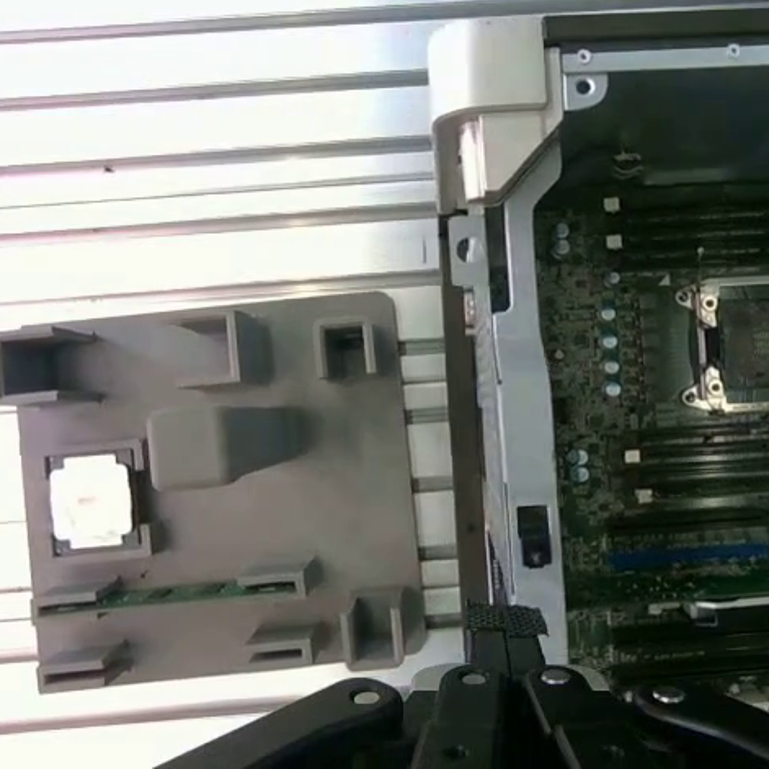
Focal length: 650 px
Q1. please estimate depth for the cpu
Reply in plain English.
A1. Roughly 34.8 cm from the viewpoint.

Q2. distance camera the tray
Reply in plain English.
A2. It's 36.4 cm away.

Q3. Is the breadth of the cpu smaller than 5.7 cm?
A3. Yes

